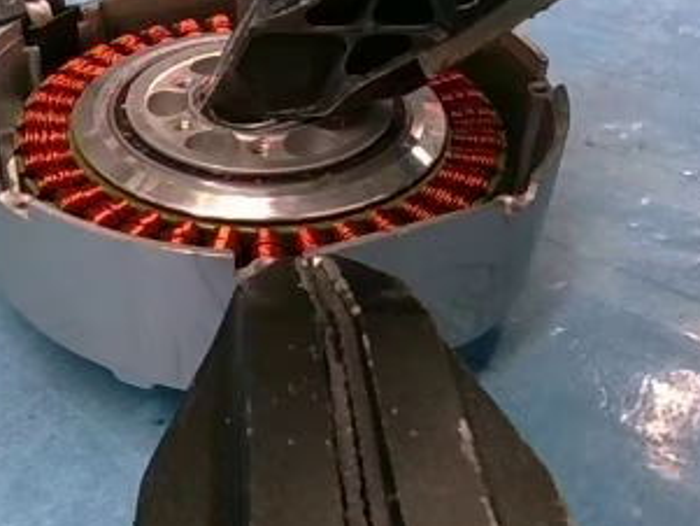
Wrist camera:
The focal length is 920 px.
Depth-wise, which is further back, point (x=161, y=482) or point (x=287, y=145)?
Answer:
Point (x=287, y=145).
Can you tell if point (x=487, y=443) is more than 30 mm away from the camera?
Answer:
Yes.
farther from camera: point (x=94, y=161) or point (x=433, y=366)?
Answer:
Point (x=94, y=161).
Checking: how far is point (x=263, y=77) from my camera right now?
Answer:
132 mm.
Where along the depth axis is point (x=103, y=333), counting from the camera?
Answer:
119 mm.
